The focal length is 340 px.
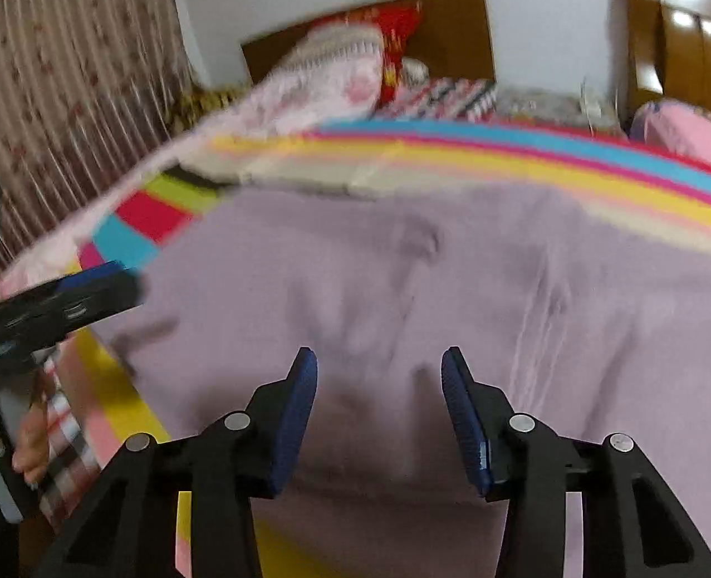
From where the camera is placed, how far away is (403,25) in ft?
3.539

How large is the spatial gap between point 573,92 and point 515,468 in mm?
1549

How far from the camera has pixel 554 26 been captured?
2.889 feet

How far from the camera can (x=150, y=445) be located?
0.222 ft

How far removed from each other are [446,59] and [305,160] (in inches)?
45.73

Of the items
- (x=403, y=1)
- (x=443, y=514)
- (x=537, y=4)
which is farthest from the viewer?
(x=403, y=1)

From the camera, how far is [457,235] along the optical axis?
203 mm

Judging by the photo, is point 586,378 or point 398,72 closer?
point 586,378

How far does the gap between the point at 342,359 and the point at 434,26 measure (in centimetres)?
151.3

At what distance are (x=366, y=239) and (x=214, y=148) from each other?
0.536m

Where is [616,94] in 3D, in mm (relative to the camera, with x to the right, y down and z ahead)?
(1044, -781, 925)

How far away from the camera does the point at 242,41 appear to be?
160.7 cm

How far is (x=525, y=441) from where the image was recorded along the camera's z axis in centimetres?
6.7

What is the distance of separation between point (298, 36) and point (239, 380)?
1.867m

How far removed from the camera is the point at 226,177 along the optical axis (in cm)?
50.4

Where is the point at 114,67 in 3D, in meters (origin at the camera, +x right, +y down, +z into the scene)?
(-1.440, -1.254, 1.320)

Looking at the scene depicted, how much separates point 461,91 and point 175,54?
6.026ft

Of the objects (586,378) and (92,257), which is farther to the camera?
(92,257)

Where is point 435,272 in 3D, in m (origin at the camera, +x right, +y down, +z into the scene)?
(0.044, -0.009, 0.187)

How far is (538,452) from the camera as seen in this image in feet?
0.206

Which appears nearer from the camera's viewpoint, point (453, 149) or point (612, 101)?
point (453, 149)

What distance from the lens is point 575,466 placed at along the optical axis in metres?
0.061

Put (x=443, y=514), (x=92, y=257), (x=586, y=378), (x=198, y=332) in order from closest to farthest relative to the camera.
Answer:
1. (x=443, y=514)
2. (x=586, y=378)
3. (x=198, y=332)
4. (x=92, y=257)
